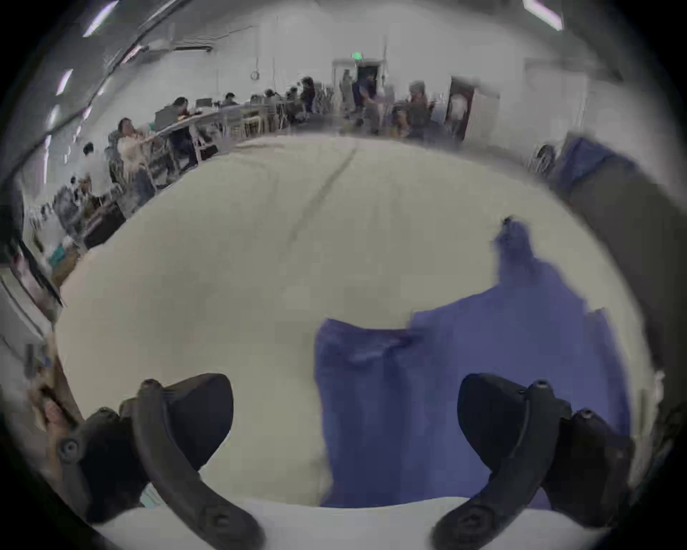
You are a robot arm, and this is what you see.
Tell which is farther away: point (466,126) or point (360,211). point (466,126)
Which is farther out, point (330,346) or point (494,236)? point (494,236)
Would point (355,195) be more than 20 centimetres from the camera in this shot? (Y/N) Y
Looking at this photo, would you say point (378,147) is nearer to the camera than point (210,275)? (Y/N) N
